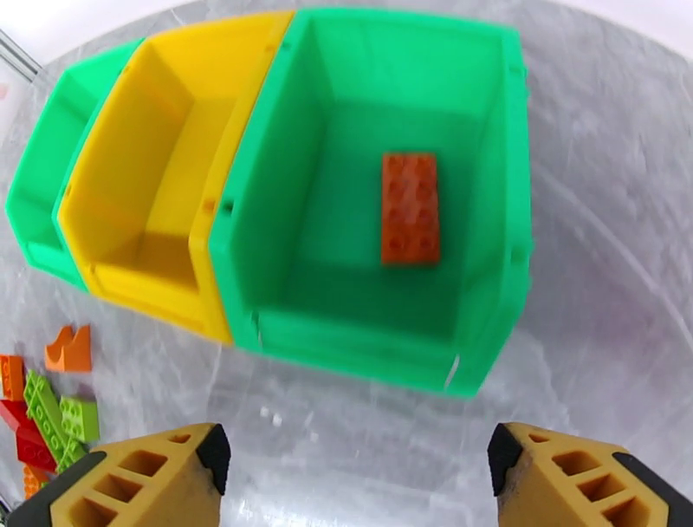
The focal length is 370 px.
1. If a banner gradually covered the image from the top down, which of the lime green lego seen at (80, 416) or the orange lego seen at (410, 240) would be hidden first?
the orange lego
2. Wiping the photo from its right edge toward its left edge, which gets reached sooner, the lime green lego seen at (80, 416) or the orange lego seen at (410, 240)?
the orange lego
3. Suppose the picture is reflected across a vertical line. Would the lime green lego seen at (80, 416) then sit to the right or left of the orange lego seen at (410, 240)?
right
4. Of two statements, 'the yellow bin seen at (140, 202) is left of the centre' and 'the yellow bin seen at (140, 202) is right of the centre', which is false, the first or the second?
the second
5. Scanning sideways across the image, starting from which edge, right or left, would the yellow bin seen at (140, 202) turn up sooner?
left
